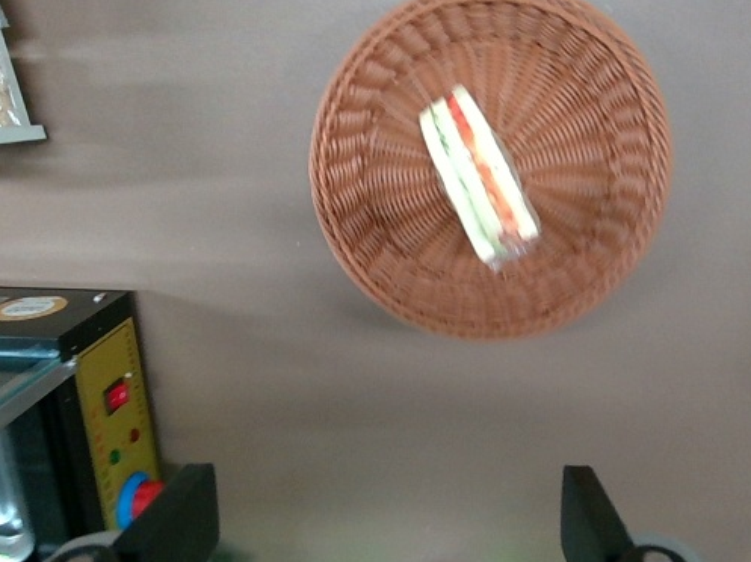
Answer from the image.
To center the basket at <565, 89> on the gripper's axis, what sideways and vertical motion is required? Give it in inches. right 4.8in and up 6.3in
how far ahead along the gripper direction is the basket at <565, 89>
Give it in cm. 36.1cm
